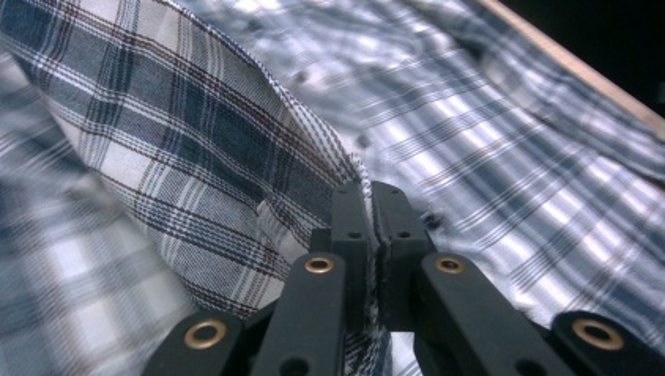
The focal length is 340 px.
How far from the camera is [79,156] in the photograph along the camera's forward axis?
0.212 meters

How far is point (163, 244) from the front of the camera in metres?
0.183

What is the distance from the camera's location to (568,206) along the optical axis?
29.1cm

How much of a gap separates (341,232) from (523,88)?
14.98 inches

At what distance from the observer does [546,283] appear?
0.781ft

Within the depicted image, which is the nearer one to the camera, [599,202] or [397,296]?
[397,296]

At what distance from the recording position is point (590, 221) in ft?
0.940

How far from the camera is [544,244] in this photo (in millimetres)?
257

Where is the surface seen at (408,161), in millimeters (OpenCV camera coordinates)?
(63, -22, 281)

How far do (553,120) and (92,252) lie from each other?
1.377 ft

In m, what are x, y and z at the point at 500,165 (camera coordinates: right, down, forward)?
(0.149, -0.020, 0.303)

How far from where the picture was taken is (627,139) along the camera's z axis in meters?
0.372

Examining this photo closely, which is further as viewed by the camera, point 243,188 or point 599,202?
point 599,202

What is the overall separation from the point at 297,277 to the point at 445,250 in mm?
190

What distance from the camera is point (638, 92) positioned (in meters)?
0.459

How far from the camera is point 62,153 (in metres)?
0.211

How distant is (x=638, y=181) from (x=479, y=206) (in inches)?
7.95

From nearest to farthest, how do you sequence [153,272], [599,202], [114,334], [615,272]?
[114,334], [153,272], [615,272], [599,202]

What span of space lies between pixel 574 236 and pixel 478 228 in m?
0.086

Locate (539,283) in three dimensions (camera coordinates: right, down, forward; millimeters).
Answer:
(145, 67, 237)

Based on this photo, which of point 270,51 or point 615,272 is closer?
point 615,272

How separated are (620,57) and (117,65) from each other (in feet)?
2.060

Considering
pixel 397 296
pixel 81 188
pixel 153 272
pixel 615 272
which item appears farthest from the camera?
pixel 615 272
